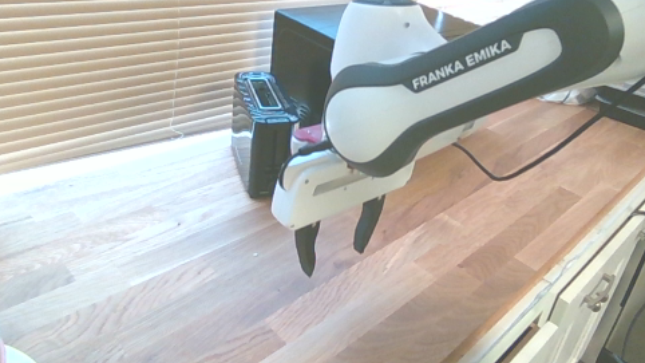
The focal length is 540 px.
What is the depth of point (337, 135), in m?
0.455
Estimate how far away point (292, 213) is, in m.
0.580
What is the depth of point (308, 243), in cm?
63.7
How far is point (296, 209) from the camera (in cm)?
58.2
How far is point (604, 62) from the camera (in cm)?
34.9
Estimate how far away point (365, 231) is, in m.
0.709
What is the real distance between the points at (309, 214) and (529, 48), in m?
0.335
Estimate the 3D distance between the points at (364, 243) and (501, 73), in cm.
41.0
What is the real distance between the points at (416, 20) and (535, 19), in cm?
18.6
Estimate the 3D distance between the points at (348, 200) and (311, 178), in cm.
8.0
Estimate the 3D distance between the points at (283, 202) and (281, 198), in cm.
0.5
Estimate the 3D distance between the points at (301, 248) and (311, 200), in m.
0.096
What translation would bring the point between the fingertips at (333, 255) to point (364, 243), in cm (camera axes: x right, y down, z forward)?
4.0, -1.2, 1.7
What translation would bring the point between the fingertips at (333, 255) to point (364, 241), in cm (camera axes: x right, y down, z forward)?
4.0, -1.4, 1.5
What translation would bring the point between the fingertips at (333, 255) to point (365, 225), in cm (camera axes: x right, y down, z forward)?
4.2, -3.8, 0.3
